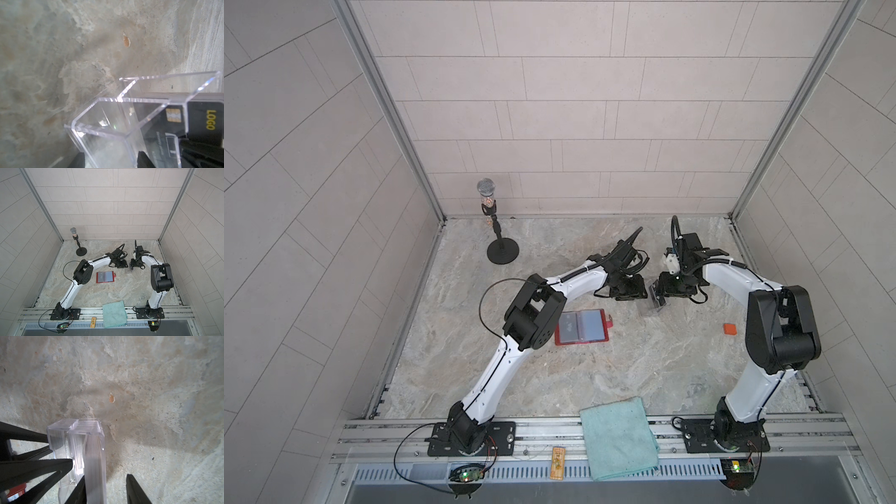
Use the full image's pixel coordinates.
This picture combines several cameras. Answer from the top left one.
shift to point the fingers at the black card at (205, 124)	62 millimeters right, then 35 millimeters up
